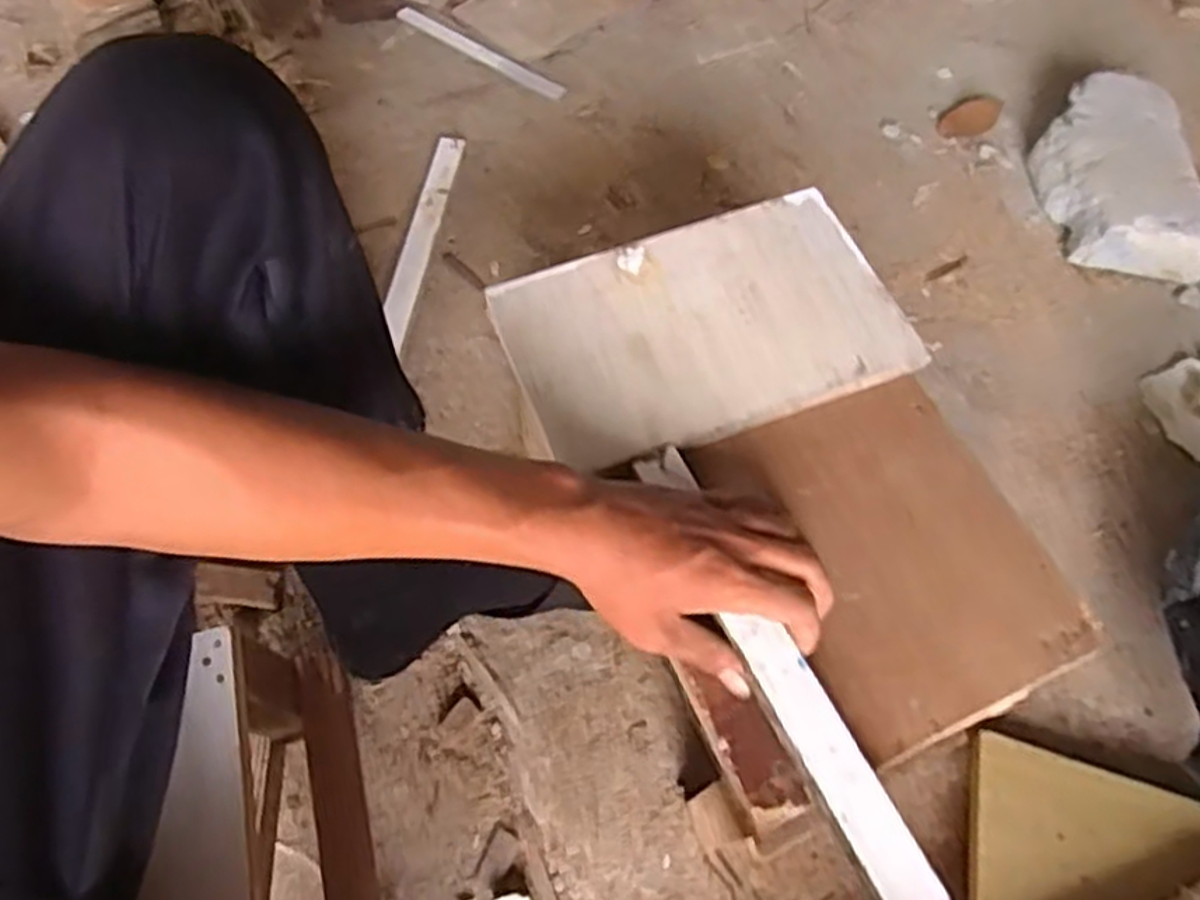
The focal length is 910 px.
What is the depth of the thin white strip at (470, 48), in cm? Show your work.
Opposite edges: (398, 9), (564, 97)
Physical span ≈ 21.9 cm
Span in the image = √((564 - 398)² + (97 - 9)²) = 188 px
Distance = focal length × physical span / span in the image = 910 × 21.9 / 188 = 106.0 cm
